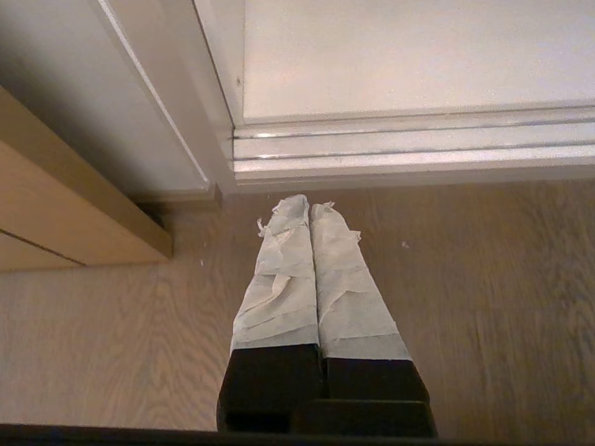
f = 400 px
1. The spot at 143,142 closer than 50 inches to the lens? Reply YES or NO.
YES
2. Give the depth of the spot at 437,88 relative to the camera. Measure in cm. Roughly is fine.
It's about 74 centimeters away.
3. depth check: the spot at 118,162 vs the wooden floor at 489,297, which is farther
Farther: the wooden floor at 489,297
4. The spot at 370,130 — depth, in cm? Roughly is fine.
That's 72 centimeters.
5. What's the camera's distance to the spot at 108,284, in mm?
Looks like 706 millimeters.
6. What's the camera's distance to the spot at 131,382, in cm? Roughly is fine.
65 centimeters.
